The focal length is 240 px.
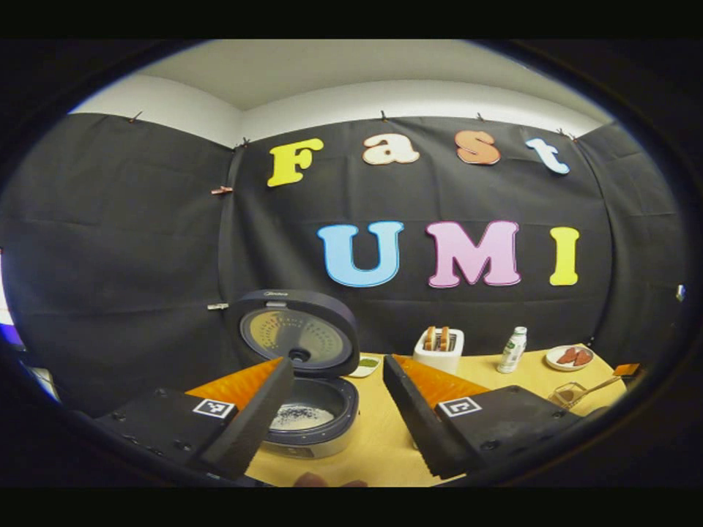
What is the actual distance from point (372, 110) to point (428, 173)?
0.55m

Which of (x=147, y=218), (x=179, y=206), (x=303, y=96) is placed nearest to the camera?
(x=147, y=218)

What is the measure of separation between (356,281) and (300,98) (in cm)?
133.9

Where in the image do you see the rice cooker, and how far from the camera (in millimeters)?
[307,380], 421 millimeters

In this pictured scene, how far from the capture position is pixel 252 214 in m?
1.02

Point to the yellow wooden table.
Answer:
(380, 438)

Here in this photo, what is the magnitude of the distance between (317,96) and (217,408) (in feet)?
5.25

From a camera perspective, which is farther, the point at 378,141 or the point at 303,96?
the point at 303,96

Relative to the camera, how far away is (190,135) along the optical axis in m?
0.79

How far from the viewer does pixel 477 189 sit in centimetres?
78.4

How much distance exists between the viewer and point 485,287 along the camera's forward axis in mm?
782

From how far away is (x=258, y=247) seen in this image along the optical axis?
1010mm

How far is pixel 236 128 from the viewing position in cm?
124.0

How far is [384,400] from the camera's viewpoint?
0.54 metres

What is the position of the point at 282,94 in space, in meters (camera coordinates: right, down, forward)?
(-0.446, -1.330, 1.151)

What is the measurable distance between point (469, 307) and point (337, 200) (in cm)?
72.3

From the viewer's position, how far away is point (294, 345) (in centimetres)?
42.7

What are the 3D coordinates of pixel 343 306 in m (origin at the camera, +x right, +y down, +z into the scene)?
(-0.013, 0.079, 0.372)

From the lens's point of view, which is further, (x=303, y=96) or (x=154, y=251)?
(x=303, y=96)
